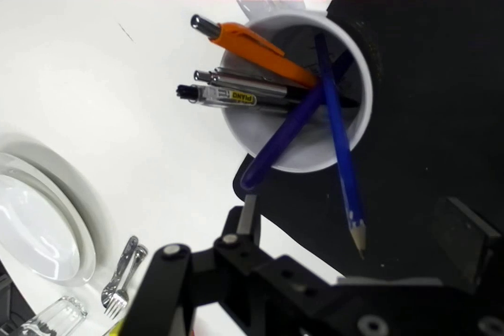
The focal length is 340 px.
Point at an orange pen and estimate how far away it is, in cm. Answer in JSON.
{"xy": [231, 35], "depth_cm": 16.2}
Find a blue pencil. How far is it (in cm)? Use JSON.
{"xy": [354, 209], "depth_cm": 15.6}
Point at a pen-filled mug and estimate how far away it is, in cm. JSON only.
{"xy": [249, 122], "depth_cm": 21.3}
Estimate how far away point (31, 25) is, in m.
0.367
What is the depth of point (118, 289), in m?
0.526
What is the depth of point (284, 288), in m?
0.086
